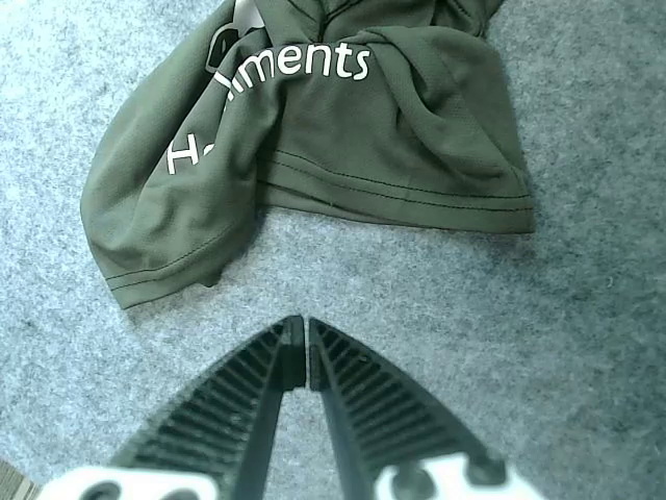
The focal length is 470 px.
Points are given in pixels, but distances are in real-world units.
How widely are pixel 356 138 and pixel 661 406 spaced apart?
7.73 inches

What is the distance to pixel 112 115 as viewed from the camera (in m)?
0.277

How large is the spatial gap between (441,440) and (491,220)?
16.3cm

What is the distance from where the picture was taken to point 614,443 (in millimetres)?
228

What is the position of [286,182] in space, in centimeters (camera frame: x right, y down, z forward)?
(-2.4, -3.6, 24.8)

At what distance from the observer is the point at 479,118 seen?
0.227 m

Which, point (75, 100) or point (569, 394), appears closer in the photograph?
point (569, 394)

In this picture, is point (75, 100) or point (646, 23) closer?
point (646, 23)

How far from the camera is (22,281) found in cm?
28.2

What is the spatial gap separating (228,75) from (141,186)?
75mm

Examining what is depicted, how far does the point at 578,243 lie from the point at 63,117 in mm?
296

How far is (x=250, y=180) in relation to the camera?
0.770 ft

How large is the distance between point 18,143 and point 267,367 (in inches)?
10.41

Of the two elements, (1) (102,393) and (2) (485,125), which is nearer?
(2) (485,125)

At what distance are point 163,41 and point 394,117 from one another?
0.485ft

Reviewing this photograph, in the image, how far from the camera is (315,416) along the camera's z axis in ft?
0.825

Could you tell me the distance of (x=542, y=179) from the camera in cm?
23.7

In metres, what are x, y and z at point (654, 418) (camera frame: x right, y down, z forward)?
(0.156, 0.080, 0.226)

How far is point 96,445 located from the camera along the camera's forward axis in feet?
0.887

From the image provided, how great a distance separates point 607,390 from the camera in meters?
0.230

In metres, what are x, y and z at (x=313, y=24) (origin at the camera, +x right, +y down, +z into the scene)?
(-0.008, -0.108, 0.225)
